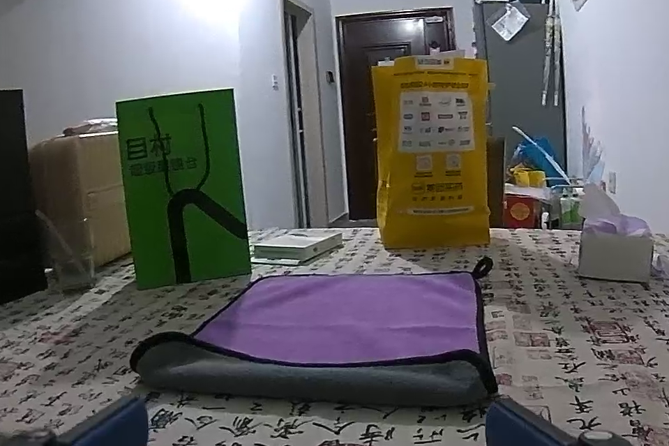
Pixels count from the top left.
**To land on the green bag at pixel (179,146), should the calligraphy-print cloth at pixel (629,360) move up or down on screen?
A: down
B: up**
B

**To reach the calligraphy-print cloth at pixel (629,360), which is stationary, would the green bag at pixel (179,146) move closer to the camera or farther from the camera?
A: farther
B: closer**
B

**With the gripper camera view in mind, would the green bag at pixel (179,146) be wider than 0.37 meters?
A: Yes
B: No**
B

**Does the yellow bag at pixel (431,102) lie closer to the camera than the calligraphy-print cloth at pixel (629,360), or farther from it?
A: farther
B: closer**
A

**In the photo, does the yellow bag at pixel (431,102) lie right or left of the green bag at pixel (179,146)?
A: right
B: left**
A

